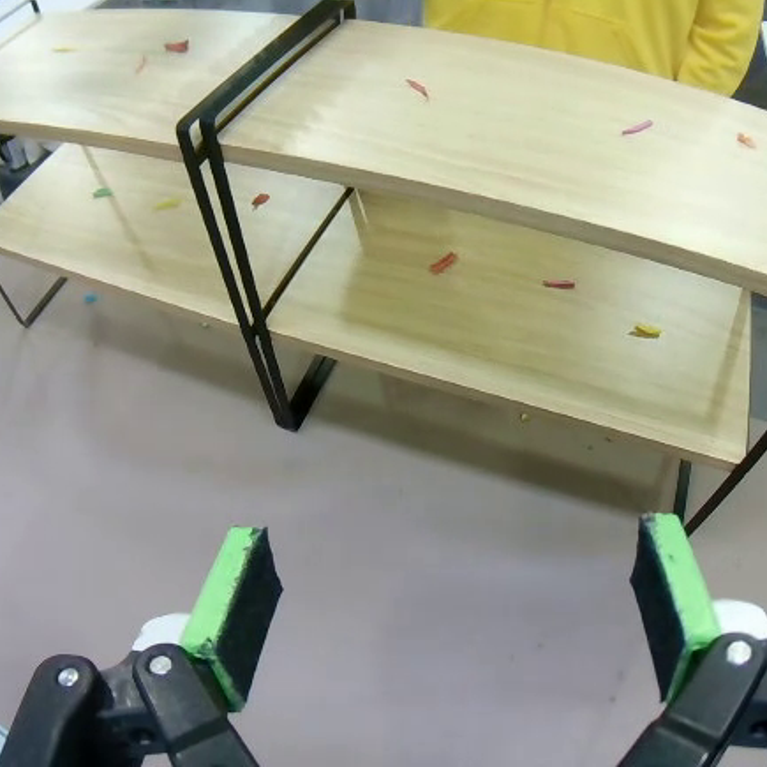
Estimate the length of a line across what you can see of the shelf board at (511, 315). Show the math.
True size ≈ 39.4 cm
Edges: (309, 257), (749, 383)
Size in the image = √((749 − 309)² + (383 − 257)²) = 458 px
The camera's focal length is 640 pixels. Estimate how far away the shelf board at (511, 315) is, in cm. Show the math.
Distance = focal length × true size ÷ size in the image = 640 × 39.4 ÷ 458 = 55.1 cm
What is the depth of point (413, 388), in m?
0.671
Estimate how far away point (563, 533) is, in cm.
57.7
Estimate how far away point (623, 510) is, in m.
0.590
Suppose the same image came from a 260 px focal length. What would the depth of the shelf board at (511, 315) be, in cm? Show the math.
Distance = focal length × true size ÷ size in the image = 260 × 39.4 ÷ 458 = 22.4 cm
